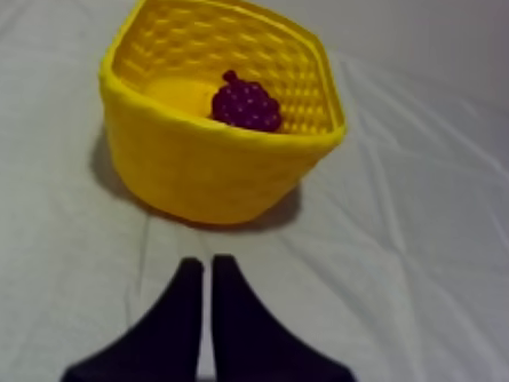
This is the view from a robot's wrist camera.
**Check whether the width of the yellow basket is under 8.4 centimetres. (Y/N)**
N

